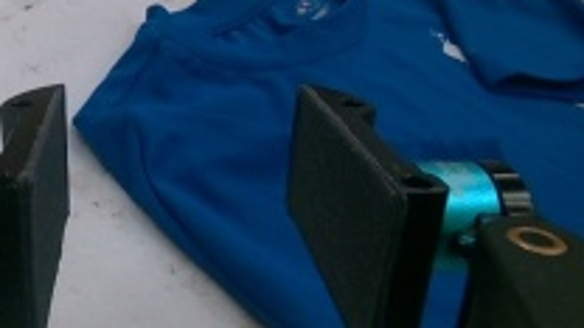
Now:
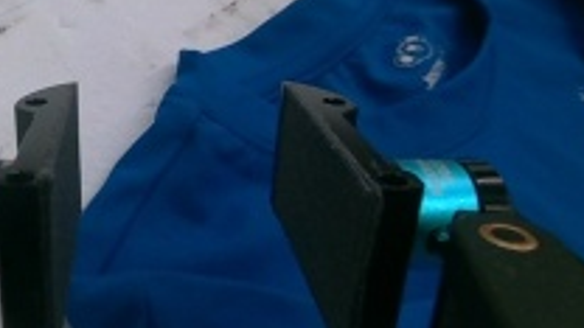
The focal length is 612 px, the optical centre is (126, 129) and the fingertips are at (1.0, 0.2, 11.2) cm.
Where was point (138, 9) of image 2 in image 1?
out of view
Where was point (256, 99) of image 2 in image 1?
[199, 32]
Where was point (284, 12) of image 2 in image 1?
out of view
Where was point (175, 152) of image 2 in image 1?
[148, 58]
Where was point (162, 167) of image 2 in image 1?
[141, 67]
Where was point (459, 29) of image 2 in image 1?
out of view
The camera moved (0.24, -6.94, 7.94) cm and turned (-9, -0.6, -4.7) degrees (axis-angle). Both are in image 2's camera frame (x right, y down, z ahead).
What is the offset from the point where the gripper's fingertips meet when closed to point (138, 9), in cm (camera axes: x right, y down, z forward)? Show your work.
Match in image 1: out of view, so can't triangulate
Depth ≈ 19.2 cm
Right of the camera = (x − centre x) × depth / focal length = (138 − 126) × 19.2 / 612 = 0.4 cm
Down from the camera = (y − centre y) × depth / focal length = (9 − 129) × 19.2 / 612 = -3.8 cm
From the fingertips = (right, down, depth) − fingertips = (0.4, -3.8, 19.2) − (1.0, 0.2, 11.2) = (-0.6, -4.0, 8.0) cm
Is that point where the fingertips would close? no
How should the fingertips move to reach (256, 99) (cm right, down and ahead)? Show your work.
Match in image 1: (199, 32)
Lens distortion: small
Corrected for the turn = (199, 32) rotated by (9, 0.6, 4.7) degrees = (220, -63)
Parallax in y = -63 − 99 = -162 px
Pixels from centre = -63 − 129 = -192 px
Depth = (focal length × move down − pixels from centre × move ahead) / parallax = (612 × (-6.94) − (-192) × 7.94) / (-162) = (-4247.28 − (-1524.48)) / (-162) = -2722.8 / (-162) = 16.8 cm
Right of the camera = (x − centre x) × depth / focal length = (256 − 126) × 16.8 / 612 = 3.6 cm
Down from the camera = (y − centre y) × depth / focal length = (99 − 129) × 16.8 / 612 = -0.8 cm
From the fingertips = (right, down, depth) − fingertips = (3.6, -0.8, 16.8) − (1.0, 0.2, 11.2) = (2.6, -1.0, 5.6) cm
Is that point where the fingertips would close? no
